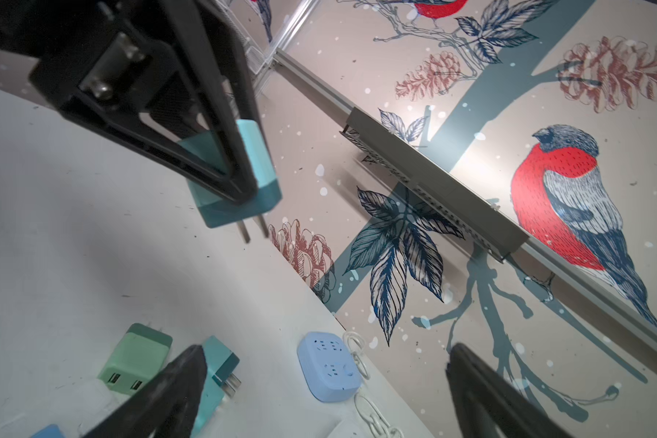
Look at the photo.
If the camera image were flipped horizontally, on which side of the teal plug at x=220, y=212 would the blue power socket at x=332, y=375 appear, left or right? Left
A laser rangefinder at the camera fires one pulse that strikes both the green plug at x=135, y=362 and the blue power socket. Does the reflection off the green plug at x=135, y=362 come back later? No
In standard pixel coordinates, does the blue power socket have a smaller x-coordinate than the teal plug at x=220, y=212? No
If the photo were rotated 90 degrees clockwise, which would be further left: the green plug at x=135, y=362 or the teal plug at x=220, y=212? The green plug
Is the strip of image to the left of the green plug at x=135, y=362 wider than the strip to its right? No
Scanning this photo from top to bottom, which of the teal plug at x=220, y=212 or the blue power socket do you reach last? The blue power socket
